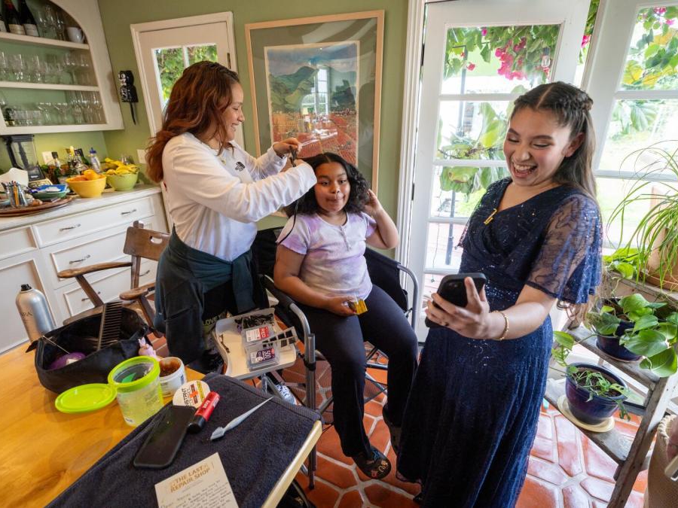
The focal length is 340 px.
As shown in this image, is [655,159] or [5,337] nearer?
[655,159]

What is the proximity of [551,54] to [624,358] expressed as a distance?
1.42 metres

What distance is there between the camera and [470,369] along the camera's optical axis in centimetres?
101

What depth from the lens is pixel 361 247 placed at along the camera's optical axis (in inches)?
62.1

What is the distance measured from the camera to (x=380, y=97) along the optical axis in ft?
6.67

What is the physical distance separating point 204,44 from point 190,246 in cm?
184

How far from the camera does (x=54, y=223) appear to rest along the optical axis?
2.31 m

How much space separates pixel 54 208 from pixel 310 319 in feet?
6.71

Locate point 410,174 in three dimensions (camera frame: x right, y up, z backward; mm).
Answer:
(440, 482, -2072)

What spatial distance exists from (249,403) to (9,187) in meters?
2.45

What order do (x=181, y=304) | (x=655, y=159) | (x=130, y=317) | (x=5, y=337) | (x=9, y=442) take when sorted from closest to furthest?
(x=9, y=442) < (x=130, y=317) < (x=181, y=304) < (x=655, y=159) < (x=5, y=337)

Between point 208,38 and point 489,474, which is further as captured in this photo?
point 208,38

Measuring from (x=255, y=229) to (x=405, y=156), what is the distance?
3.47ft

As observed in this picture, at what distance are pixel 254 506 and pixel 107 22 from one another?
349cm

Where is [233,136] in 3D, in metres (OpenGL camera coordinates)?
(-0.41, 0.46, -1.34)

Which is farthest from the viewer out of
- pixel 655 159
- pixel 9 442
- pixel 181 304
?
pixel 655 159

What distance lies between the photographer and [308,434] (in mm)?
701

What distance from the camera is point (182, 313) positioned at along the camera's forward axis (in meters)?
1.31

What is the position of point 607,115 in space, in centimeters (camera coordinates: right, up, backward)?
(128, 66, -160)

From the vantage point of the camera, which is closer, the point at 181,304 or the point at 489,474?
the point at 489,474

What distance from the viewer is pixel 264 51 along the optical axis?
7.27ft

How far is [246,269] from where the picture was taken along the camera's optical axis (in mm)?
1451

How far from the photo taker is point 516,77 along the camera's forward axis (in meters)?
1.74
